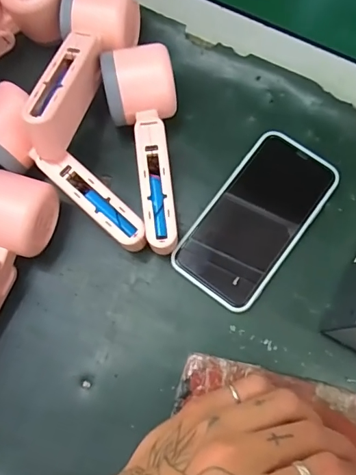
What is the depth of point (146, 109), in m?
0.32
